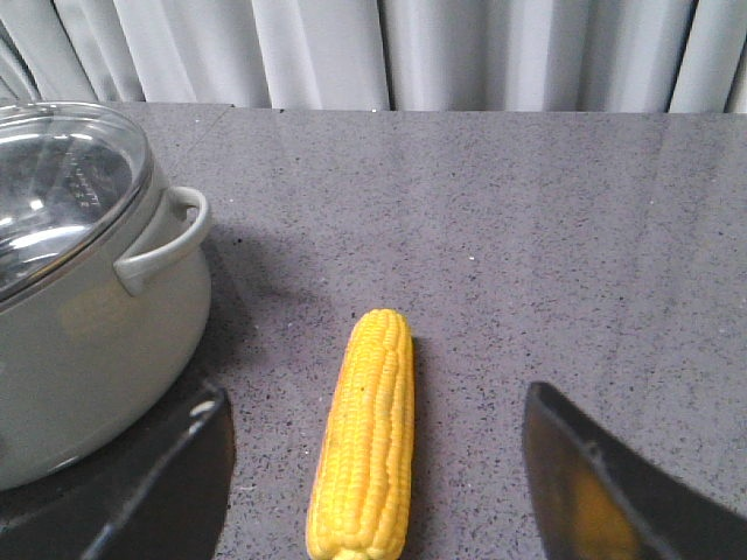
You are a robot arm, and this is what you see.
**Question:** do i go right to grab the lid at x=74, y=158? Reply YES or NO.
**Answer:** NO

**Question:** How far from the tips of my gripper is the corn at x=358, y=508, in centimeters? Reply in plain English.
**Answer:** The distance separating the corn at x=358, y=508 from the fingertips is 16.7cm.

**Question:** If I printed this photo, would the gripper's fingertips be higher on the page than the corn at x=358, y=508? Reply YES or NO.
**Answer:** YES.

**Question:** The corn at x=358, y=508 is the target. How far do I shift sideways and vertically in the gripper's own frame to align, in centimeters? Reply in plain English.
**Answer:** In the gripper's frame, pointing the fingers straight at the corn at x=358, y=508 calls for a shift of 0.8cm left and 12.6cm down.

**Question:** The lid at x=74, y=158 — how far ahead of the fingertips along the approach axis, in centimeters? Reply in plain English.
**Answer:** The fingertips would draw even with the lid at x=74, y=158 after a forward move of 32.1cm.

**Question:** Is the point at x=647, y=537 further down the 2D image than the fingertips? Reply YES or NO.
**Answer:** YES.

